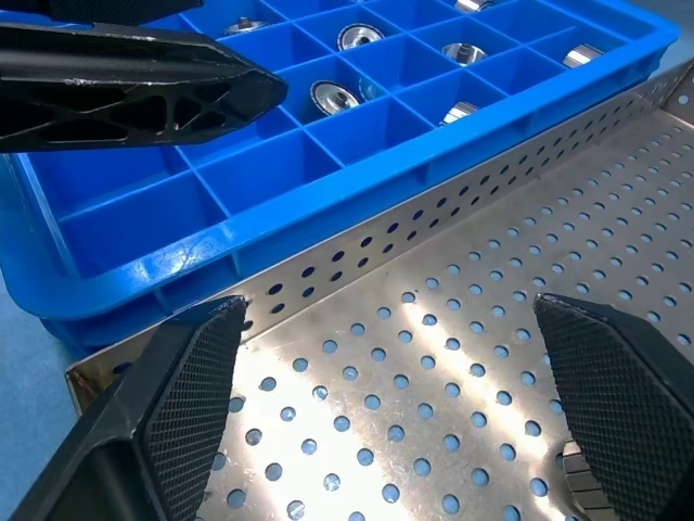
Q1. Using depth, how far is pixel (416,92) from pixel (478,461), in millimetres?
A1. 204 mm

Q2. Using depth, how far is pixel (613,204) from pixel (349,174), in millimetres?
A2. 187 mm

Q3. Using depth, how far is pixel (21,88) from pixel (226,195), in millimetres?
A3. 135 mm

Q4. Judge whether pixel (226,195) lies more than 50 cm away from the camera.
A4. No

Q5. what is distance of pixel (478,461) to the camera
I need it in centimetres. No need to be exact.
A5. 17 cm

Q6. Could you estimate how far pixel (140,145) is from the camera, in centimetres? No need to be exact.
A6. 10 cm

